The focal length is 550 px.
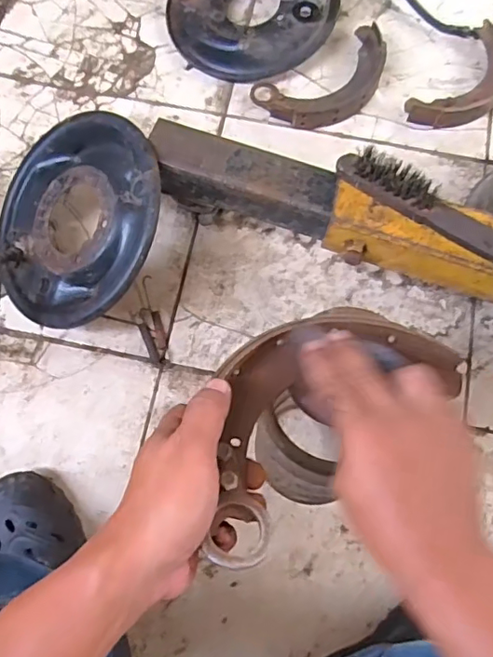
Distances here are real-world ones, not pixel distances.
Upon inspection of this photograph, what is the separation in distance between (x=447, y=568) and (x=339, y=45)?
83.4cm

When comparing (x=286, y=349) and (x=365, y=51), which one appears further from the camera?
(x=365, y=51)

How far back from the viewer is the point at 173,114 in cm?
85.0

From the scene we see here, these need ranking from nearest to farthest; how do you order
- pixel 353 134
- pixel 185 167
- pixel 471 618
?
pixel 471 618 → pixel 185 167 → pixel 353 134

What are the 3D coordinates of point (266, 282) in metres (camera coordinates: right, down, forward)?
(0.027, -0.065, 0.771)

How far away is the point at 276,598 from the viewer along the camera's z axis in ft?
2.153

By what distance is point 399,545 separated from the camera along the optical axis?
292 millimetres

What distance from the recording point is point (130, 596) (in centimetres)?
27.6

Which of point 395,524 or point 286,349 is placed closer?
point 395,524

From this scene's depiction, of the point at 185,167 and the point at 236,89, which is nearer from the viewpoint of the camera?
the point at 185,167

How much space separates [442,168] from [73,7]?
0.648 meters

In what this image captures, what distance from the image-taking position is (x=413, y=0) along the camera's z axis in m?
0.911

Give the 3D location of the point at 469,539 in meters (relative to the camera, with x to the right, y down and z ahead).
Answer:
(0.114, 0.108, 0.288)

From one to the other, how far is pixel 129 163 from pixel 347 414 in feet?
1.515

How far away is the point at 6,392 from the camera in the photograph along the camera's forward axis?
0.718 m

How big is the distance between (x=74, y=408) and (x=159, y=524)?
1.528ft

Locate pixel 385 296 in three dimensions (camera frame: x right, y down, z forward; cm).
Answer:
(19.2, -4.5, 77.1)

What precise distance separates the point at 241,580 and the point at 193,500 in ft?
1.389

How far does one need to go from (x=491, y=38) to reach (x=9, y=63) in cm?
76.1

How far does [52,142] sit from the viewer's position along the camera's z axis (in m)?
0.723

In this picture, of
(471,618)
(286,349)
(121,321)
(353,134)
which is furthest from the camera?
(353,134)

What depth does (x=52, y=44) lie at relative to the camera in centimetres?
87.5

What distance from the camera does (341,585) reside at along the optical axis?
666 millimetres
